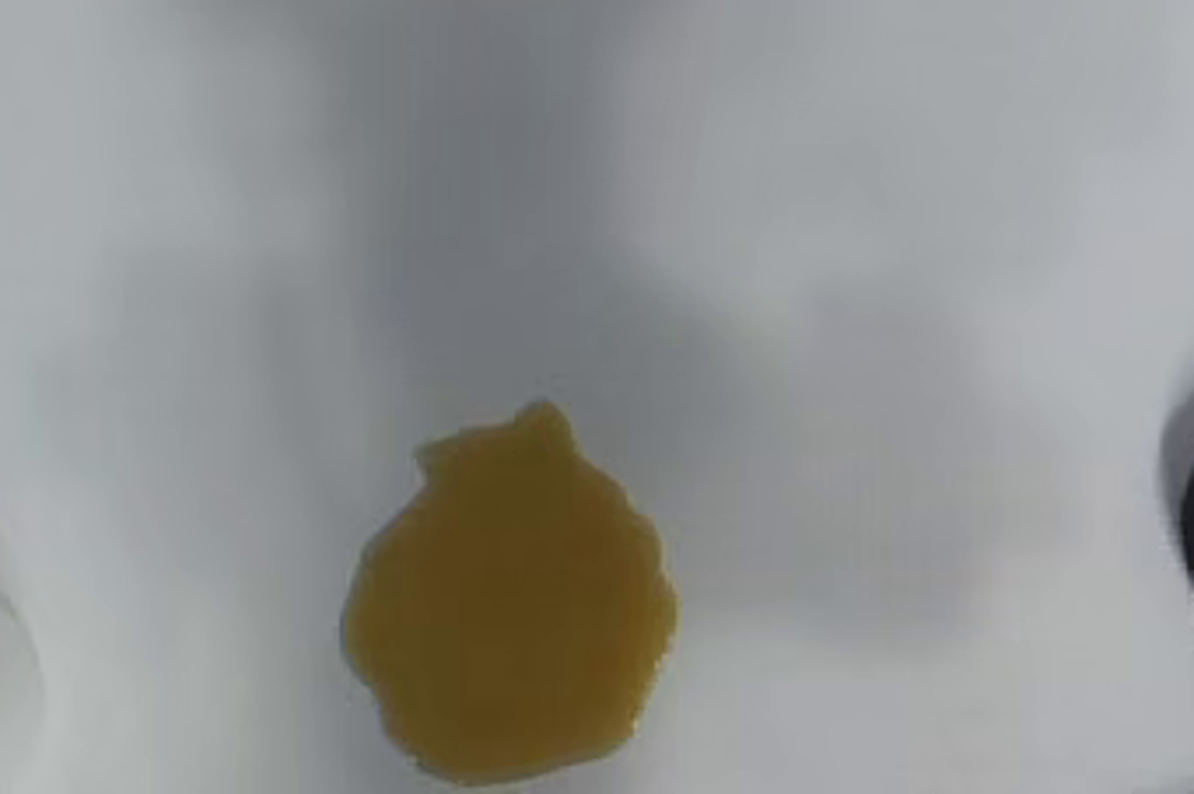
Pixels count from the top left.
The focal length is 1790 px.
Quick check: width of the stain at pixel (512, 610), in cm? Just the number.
6

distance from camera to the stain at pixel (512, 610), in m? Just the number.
0.33

